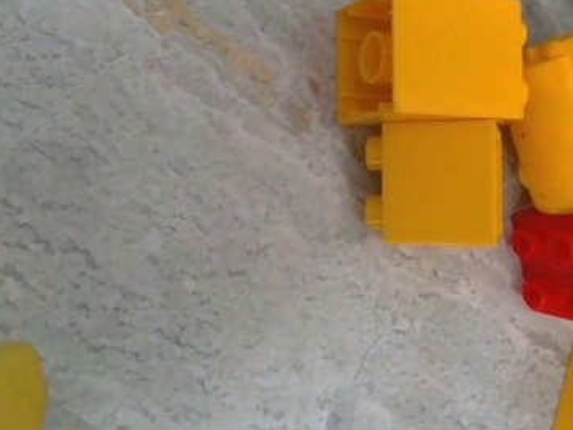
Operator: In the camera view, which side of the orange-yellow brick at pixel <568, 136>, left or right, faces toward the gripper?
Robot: left
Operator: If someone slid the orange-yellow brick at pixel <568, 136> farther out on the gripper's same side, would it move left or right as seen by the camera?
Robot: right
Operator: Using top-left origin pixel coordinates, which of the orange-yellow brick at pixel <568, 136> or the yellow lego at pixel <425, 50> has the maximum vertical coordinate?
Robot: the orange-yellow brick
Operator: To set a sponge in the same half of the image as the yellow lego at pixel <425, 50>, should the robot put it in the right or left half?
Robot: right
